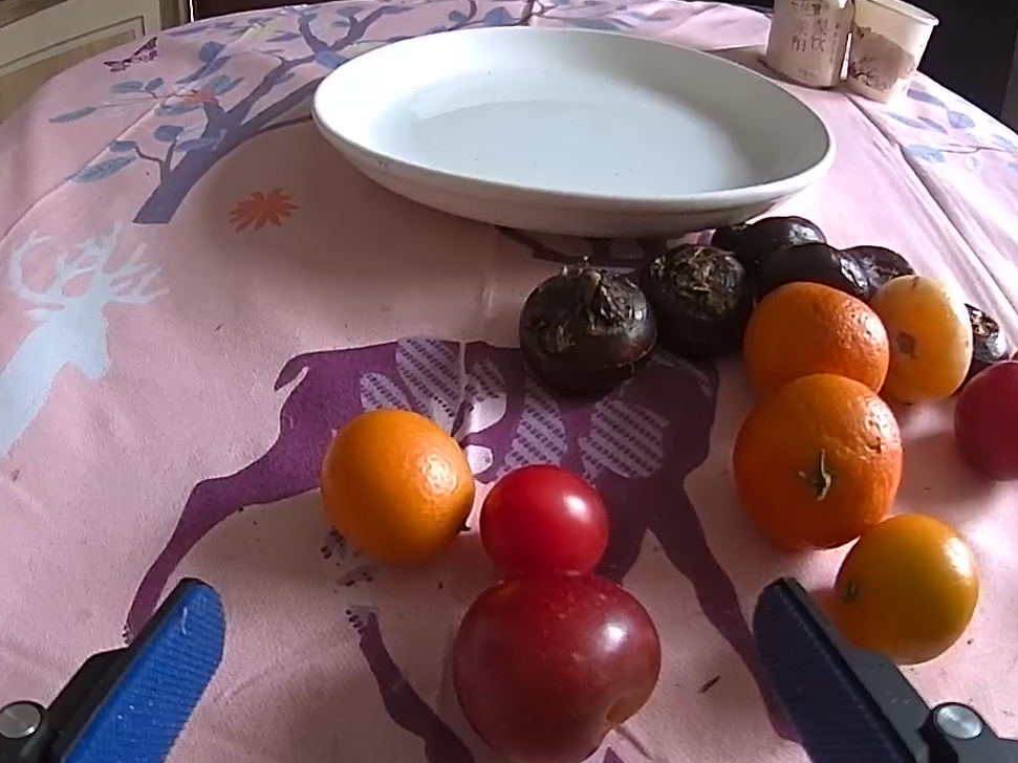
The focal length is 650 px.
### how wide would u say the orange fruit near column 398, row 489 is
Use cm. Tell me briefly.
I'd say 3.5 centimetres.

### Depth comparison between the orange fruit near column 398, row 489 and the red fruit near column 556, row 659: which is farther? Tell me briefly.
I think the orange fruit.

